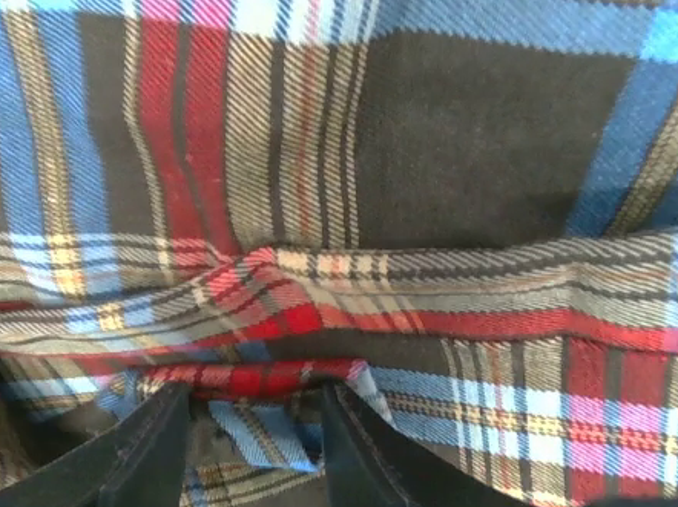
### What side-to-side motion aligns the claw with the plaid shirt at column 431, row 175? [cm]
3.2 centimeters to the right.

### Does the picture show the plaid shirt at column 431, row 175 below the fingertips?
No.

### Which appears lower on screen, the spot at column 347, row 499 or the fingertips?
The spot at column 347, row 499.

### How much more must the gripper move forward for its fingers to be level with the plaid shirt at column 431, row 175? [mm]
6 millimeters.

